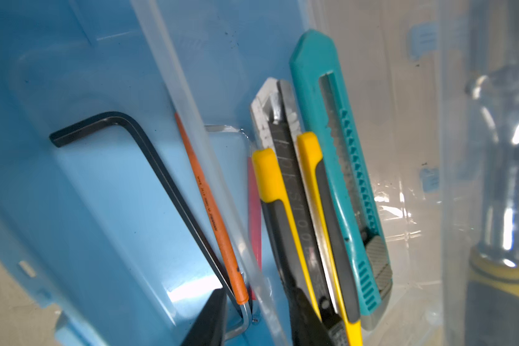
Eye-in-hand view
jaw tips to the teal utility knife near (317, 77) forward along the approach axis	5.3 cm
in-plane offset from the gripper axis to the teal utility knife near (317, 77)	right by 3.1 cm; up by 8.4 cm
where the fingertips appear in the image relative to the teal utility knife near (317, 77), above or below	below
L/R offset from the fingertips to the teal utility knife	right by 3.1 cm
